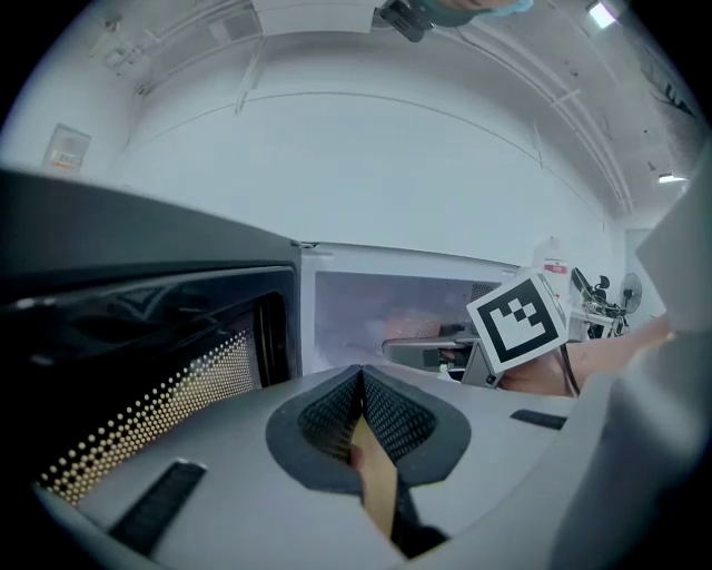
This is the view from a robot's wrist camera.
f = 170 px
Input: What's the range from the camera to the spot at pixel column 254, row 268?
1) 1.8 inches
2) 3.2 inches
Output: 2
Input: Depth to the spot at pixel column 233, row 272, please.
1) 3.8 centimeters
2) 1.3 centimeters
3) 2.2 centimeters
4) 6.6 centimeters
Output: 4
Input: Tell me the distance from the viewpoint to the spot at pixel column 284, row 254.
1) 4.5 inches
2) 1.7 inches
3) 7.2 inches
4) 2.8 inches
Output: 1
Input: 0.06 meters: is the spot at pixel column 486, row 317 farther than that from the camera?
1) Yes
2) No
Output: 1
